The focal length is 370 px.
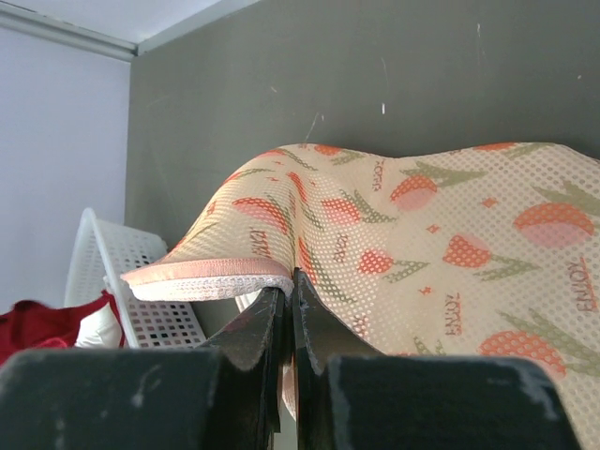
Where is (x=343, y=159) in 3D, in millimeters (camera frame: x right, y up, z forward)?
(32, 51, 273)

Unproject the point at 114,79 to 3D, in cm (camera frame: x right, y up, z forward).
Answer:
(-35.2, 28.3, 69.3)

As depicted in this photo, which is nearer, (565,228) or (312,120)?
(565,228)

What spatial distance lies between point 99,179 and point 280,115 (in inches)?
19.92

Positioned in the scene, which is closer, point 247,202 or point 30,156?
point 247,202

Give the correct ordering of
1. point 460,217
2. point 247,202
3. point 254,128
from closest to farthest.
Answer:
point 247,202 → point 460,217 → point 254,128

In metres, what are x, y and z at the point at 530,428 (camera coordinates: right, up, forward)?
(0.019, -0.017, 0.030)

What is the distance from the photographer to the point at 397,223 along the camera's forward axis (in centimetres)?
24.2

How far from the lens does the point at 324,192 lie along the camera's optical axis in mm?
260

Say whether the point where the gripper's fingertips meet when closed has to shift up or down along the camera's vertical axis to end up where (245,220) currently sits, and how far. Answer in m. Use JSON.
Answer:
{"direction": "up", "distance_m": 0.023}

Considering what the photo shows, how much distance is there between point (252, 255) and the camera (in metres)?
0.141

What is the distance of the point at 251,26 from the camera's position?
394 millimetres

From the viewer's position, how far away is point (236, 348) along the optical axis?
75 mm

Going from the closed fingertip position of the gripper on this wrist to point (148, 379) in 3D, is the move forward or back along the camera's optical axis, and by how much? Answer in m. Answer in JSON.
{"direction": "back", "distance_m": 0.117}

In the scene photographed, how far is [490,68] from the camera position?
0.218 metres

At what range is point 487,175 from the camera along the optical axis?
0.216 meters

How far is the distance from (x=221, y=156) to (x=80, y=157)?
1.302ft

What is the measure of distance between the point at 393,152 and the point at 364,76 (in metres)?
0.068

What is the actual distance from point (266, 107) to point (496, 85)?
0.223 meters

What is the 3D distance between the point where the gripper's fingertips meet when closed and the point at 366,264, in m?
0.100

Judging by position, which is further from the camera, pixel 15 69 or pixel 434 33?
pixel 15 69

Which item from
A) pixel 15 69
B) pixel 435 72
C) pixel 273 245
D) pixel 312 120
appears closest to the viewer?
pixel 273 245

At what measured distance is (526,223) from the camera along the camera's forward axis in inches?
7.71

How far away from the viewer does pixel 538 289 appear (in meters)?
0.181

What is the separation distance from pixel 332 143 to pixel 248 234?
181mm

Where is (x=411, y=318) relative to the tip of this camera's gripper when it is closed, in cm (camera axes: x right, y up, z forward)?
(6.9, -3.3, 6.6)

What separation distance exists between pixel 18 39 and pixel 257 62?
475 millimetres
